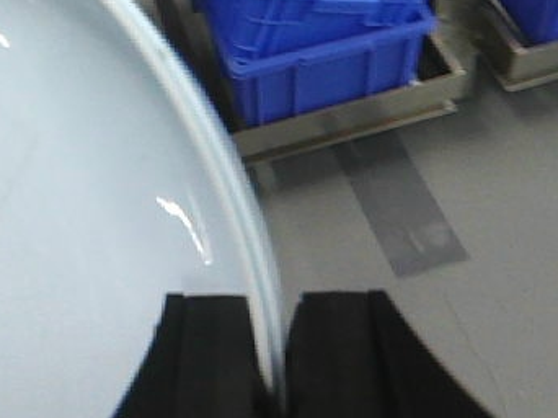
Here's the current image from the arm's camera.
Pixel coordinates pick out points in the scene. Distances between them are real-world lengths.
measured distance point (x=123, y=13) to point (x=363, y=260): 1.3 m.
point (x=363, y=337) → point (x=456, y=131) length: 1.5 m.
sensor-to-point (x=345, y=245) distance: 1.4 m.
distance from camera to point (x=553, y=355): 1.3 m.
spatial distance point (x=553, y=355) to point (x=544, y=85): 0.6 m.
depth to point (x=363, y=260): 1.4 m.
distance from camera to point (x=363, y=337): 0.1 m.
